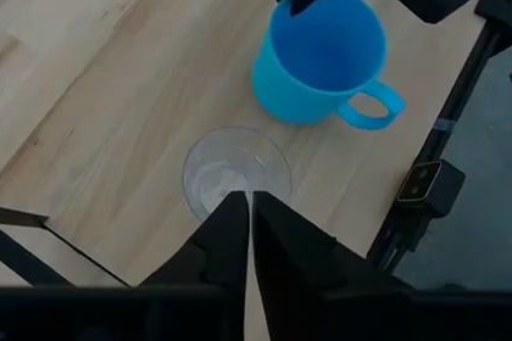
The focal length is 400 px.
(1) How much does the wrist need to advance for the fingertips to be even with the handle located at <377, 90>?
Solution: 189 mm
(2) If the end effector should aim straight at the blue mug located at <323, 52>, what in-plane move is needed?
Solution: Right 84 mm; up 13 mm
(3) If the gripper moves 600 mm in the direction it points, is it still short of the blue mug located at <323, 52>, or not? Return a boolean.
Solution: False
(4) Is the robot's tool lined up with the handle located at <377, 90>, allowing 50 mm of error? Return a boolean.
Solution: False
